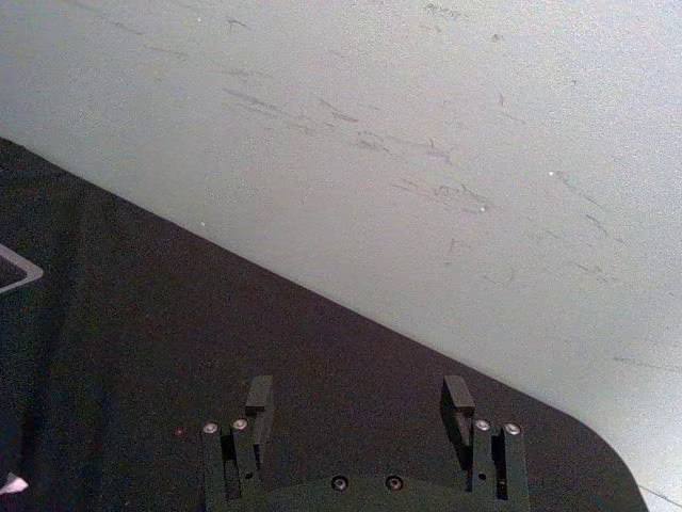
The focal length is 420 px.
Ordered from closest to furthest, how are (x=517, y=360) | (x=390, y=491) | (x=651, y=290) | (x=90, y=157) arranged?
(x=390, y=491)
(x=651, y=290)
(x=517, y=360)
(x=90, y=157)

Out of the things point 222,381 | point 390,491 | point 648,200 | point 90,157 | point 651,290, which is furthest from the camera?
point 90,157

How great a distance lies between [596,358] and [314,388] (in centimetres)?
27.2

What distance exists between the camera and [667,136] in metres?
0.319

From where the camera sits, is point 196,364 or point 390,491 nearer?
point 390,491

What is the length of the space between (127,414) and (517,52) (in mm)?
381

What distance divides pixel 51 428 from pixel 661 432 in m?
0.508

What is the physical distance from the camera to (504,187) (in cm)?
36.6

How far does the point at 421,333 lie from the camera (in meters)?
0.437

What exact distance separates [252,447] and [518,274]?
32.9 cm

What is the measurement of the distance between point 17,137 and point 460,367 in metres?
0.573

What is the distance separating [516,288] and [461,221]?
0.083 meters

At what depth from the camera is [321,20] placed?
0.361m

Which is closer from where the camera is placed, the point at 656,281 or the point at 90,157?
the point at 656,281

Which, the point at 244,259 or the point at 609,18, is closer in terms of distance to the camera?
the point at 609,18

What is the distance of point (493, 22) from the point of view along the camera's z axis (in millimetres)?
326

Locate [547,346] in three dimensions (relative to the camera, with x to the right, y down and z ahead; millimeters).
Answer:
(202, 87, 404)

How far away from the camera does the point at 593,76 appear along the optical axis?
1.047ft

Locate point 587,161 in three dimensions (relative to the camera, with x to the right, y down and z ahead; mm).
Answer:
(204, -77, 341)

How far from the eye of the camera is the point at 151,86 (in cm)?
42.7

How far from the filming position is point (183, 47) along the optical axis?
15.91 inches

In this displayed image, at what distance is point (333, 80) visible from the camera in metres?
0.376

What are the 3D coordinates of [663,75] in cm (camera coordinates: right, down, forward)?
(24.0, -13.4, 30.7)
